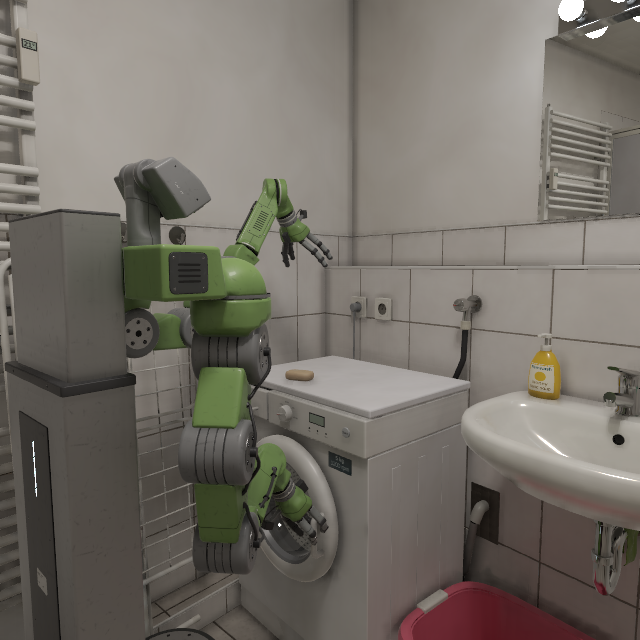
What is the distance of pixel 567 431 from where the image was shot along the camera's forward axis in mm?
1196

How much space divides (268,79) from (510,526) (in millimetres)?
1703

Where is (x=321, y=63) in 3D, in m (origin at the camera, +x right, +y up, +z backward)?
(0.006, 1.029, -1.976)

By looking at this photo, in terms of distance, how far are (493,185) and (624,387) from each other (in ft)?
2.62

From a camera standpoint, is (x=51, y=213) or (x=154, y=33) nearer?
(x=51, y=213)

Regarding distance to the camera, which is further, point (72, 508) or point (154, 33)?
point (154, 33)

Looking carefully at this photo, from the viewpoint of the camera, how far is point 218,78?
5.354ft

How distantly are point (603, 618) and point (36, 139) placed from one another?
6.306ft

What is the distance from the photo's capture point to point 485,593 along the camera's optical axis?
1429 mm

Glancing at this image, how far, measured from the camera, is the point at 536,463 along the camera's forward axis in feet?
3.00

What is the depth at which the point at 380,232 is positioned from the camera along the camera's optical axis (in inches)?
81.00

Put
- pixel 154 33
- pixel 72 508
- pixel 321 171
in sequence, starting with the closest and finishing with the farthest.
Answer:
pixel 72 508 → pixel 154 33 → pixel 321 171

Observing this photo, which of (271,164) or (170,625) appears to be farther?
(271,164)

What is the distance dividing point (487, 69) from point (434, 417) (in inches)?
45.60

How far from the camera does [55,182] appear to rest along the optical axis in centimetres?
129.3

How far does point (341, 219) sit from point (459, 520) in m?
1.27

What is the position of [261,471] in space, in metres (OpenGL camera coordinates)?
(-0.123, -0.319, -1.036)

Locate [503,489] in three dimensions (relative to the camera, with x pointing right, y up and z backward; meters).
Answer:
(0.557, -0.514, -1.495)

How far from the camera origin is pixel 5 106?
119.9 centimetres

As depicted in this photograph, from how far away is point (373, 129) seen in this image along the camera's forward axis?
6.717 feet

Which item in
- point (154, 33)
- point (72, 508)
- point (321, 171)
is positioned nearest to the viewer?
point (72, 508)

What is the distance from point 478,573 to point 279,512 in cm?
82.2

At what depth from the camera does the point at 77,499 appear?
73.2cm
